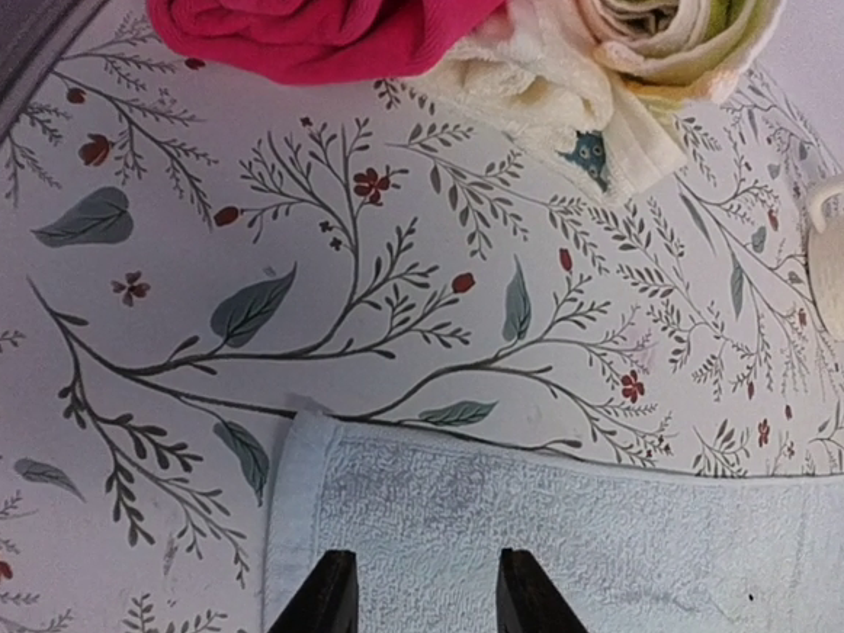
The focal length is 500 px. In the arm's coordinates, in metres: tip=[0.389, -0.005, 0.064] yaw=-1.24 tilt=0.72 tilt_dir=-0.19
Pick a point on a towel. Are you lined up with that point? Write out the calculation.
Towel: pixel (297, 31)
Spot straight below the gripper: (351, 513)
Error right in the picture ≈ -0.030 m
Error up in the picture ≈ 0.156 m
Picture right, in the arm's axes = (cos(yaw), sin(yaw)) = (cos(-1.24), sin(-1.24)) = (0.325, -0.946)
Picture up, in the arm's axes = (-sin(yaw), cos(yaw)) = (0.946, 0.325)
Move = error right * picture right + error up * picture up = -0.030 * (0.325, -0.946) + 0.156 * (0.946, 0.325) = (0.138, 0.079) m
Target = tip + move = (0.389, -0.005) + (0.138, 0.079) = (0.527, 0.074) m
Length of the move = sqrt(0.138^2 + 0.079^2) = 0.159 m
Lined up (within 0.02 m)? 0.159 >= 0.02, so no
